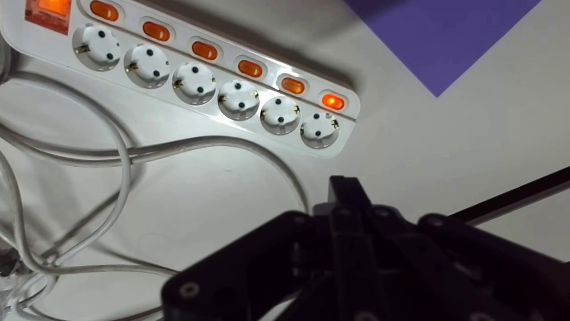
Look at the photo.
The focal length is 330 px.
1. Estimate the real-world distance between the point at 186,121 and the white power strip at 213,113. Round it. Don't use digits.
six centimetres
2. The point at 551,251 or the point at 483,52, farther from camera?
the point at 551,251
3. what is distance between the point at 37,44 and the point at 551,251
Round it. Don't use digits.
sixty-seven centimetres
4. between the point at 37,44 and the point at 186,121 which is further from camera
the point at 186,121
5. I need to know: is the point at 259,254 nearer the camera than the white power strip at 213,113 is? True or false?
true
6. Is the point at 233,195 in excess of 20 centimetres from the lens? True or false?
true
